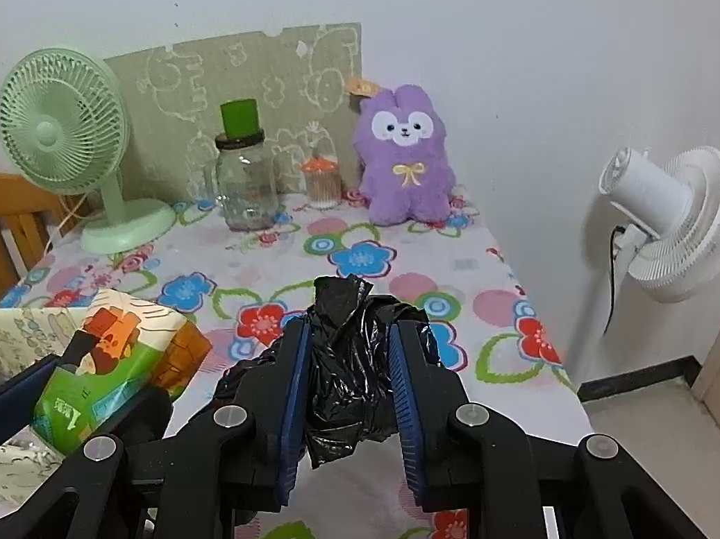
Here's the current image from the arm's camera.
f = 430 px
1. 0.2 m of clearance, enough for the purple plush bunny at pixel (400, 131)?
Yep.
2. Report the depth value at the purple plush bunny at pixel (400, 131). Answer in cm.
The depth is 59.2 cm.
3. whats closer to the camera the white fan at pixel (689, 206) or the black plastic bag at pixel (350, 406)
The nearer one is the black plastic bag.
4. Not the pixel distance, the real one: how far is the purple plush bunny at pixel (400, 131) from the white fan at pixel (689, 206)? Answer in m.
Roughly 0.489 m.
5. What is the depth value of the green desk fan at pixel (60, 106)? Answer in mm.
That's 432 mm.
